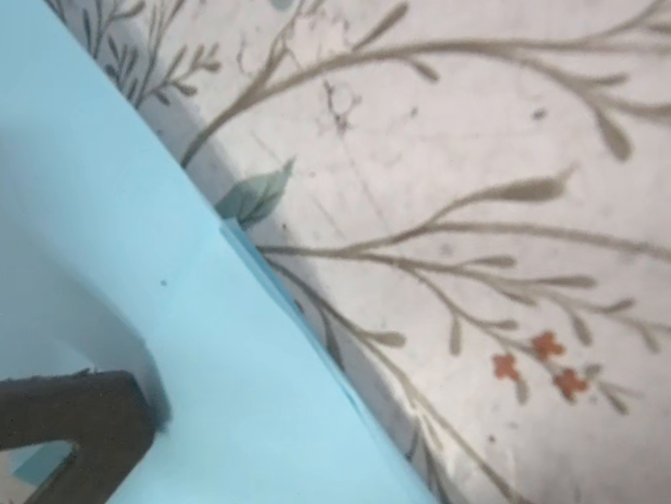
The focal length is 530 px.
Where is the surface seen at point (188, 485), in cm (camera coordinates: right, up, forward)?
(-3.2, -4.7, 10.8)

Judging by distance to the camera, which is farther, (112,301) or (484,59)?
(112,301)

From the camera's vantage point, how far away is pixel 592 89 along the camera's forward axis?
6.9 centimetres

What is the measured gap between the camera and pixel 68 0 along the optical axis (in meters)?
0.123

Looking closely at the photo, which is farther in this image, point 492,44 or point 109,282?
point 109,282

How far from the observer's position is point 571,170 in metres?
0.070

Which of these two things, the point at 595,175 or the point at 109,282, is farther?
the point at 109,282

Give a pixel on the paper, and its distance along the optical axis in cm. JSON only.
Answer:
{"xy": [66, 189], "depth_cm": 12.5}

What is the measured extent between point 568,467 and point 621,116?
43 millimetres

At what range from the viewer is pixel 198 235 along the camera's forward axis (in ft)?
0.336

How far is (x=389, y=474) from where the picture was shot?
0.083 metres

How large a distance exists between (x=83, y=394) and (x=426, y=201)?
0.074m

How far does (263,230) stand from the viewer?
9.7cm

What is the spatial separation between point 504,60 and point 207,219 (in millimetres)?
57

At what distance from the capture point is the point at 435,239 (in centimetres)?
8.0

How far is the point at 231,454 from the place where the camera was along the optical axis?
10.1cm

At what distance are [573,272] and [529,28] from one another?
1.19 inches

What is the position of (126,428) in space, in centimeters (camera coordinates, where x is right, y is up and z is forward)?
(-4.3, -3.4, 10.3)
